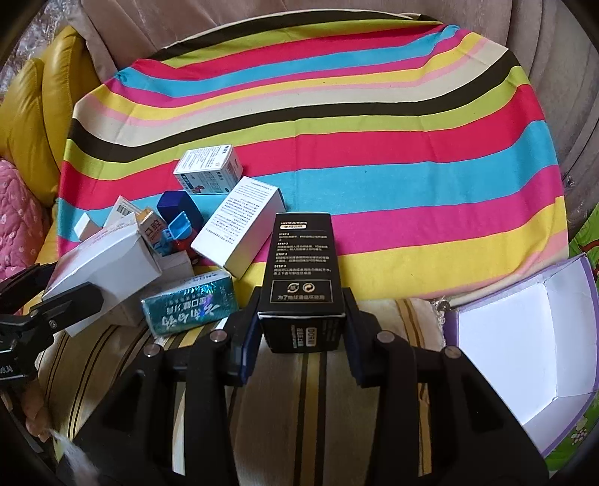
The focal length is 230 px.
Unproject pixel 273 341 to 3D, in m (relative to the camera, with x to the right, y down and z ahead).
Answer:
(-0.015, 0.054, 0.105)

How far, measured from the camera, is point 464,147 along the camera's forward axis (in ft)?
0.767

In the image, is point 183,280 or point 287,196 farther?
point 287,196

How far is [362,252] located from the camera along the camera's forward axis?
0.191 m

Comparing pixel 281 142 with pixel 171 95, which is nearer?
pixel 281 142

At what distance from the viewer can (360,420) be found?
0.261ft

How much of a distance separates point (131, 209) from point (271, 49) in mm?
491

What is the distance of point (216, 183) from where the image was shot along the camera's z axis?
0.748ft

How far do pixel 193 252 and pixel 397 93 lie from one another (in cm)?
39.5

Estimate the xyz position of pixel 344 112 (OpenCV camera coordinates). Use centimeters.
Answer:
(6.1, -17.8, 30.2)

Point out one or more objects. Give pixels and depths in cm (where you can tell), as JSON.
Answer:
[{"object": "black box", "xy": [302, 269], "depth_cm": 10.9}, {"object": "white printed box", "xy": [240, 226], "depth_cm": 17.6}, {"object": "teal box", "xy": [189, 305], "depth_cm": 13.3}, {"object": "open purple tray", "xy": [524, 348]}]

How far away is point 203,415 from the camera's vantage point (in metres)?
0.041

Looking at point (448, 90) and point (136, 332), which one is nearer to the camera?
point (136, 332)

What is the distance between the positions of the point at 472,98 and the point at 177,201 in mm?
425

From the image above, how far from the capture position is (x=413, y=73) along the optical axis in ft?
1.118

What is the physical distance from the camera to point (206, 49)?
0.407 metres

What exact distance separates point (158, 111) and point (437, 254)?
1.890ft

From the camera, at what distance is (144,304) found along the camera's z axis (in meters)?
0.117
